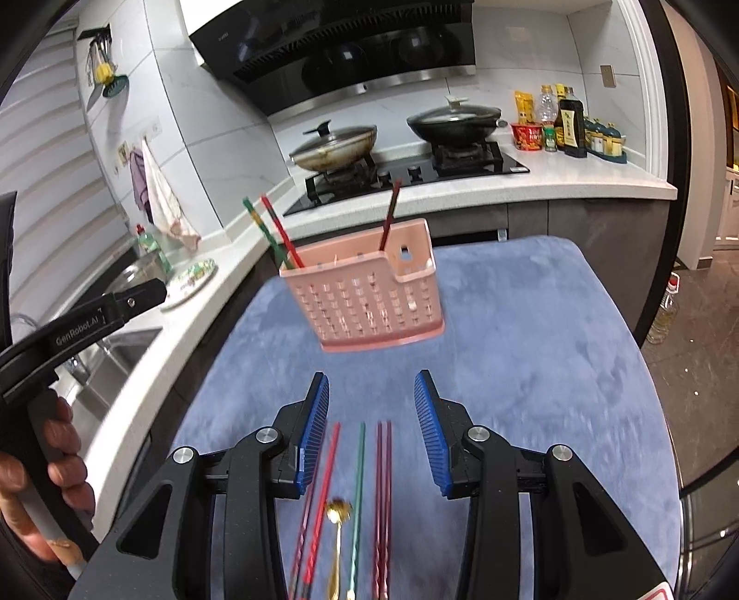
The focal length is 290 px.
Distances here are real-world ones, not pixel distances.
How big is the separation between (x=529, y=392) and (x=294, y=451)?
11.66 inches

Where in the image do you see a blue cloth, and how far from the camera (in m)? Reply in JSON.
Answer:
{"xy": [531, 333], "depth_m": 0.342}

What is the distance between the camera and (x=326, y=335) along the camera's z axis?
16.04 inches

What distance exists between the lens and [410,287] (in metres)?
0.34

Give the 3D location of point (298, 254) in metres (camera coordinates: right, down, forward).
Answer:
(-0.101, -0.077, 0.379)

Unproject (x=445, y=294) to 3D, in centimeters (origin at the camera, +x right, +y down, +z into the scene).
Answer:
(11.8, -2.5, 44.8)

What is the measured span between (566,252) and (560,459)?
0.51m

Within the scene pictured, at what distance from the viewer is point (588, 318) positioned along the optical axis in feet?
1.06

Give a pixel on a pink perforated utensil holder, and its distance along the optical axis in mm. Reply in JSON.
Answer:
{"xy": [370, 296], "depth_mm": 349}

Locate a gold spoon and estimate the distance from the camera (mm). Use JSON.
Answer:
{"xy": [338, 513], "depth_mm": 232}

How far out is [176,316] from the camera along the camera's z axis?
54.6cm

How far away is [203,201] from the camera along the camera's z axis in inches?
28.72

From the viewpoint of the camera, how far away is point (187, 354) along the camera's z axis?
0.48 m

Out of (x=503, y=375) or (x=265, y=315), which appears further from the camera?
(x=265, y=315)

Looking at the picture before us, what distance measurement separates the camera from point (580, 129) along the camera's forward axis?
25.01 inches

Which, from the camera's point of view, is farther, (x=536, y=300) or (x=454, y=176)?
(x=454, y=176)

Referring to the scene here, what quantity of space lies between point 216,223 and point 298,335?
0.57 metres

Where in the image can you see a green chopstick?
(263, 231)

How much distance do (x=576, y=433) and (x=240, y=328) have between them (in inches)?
23.10

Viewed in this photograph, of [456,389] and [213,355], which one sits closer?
[456,389]

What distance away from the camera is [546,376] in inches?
11.40
